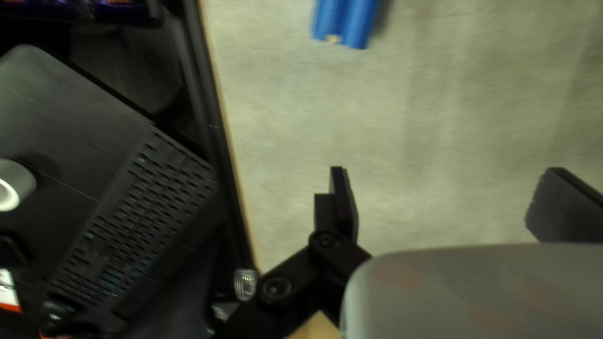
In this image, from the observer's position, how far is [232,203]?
32.9 centimetres

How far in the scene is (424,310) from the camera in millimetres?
68

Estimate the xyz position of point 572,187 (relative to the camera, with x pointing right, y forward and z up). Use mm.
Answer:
(103, 128, -7)

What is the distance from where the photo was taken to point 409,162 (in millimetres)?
304

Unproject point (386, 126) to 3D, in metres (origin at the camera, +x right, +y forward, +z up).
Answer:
(0.072, 0.284, 0.037)

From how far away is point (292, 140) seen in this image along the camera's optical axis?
289mm

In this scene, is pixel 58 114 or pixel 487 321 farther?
pixel 58 114

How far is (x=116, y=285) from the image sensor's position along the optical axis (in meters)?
0.629

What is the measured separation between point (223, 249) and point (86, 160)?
243 millimetres

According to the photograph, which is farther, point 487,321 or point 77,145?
point 77,145

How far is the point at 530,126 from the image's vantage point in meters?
0.287

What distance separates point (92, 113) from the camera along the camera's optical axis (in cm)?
46.1

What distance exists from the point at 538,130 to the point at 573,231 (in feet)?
0.657

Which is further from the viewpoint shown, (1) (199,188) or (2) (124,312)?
(2) (124,312)

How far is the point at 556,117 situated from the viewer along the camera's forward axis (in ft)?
0.929

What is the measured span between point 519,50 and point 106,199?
1.835ft

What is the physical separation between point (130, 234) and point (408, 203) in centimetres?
45.9
